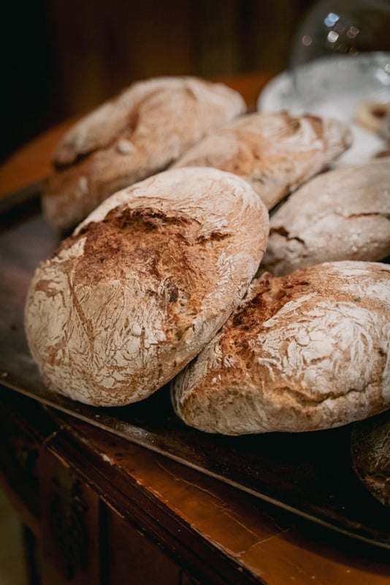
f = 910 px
What's the 3D distance the round crusty loaf at <143, 284> to pixel <48, 289>?
(1) 5.7 centimetres (2) 10.1 centimetres
-> (2) 10.1 centimetres
What distance is the round crusty loaf at <143, 284> from the camera at?
(1) 36.2 centimetres (2) 72.3 centimetres
-> (2) 72.3 centimetres
Can you measure pixel <239, 317> to pixel <65, 288>?
(1) 1.9 centimetres (2) 7.6 centimetres (3) 3.8 centimetres (4) 15.3 centimetres
-> (4) 15.3 centimetres
Estimate the camera's range to pixel <48, 289>.
(1) 45.7 centimetres (2) 77.8 centimetres
-> (2) 77.8 centimetres
